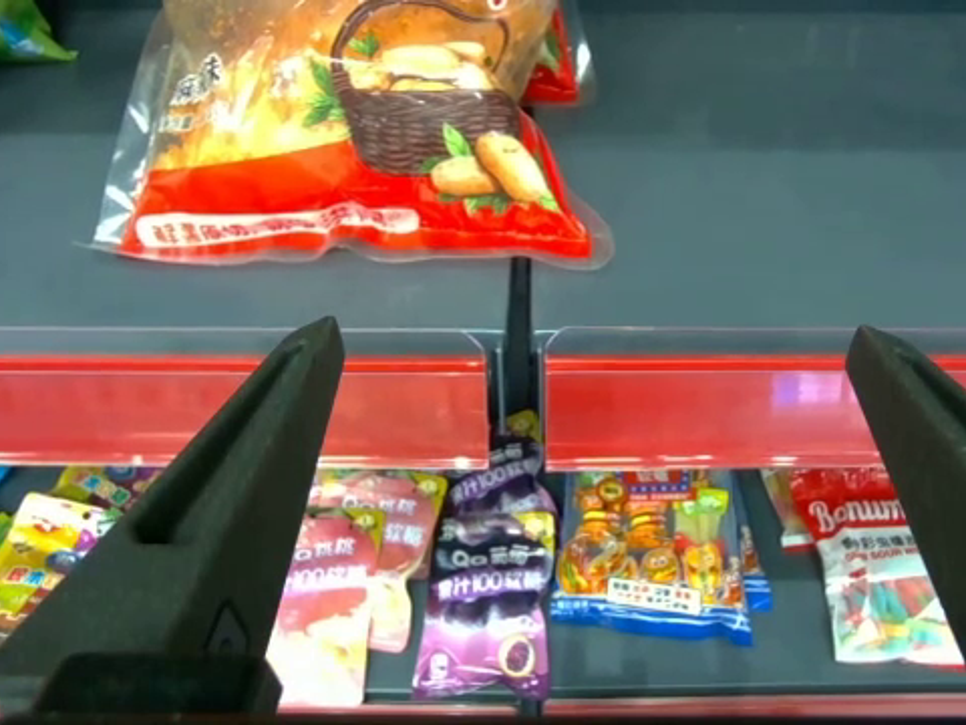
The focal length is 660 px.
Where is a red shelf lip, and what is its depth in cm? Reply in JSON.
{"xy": [647, 411], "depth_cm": 22.1}
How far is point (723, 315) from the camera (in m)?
0.23
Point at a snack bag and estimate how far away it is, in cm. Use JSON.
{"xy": [653, 562], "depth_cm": 56.3}
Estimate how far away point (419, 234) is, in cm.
25.0
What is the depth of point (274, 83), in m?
0.24
